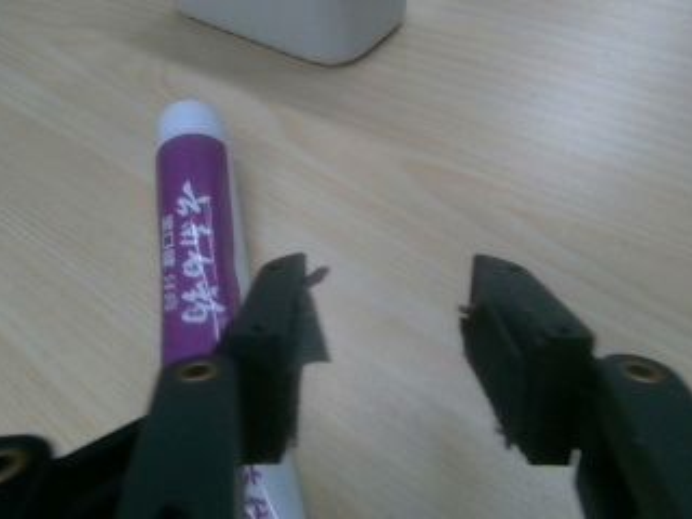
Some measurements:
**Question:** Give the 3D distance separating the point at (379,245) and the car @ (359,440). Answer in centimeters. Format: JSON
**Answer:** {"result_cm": null}

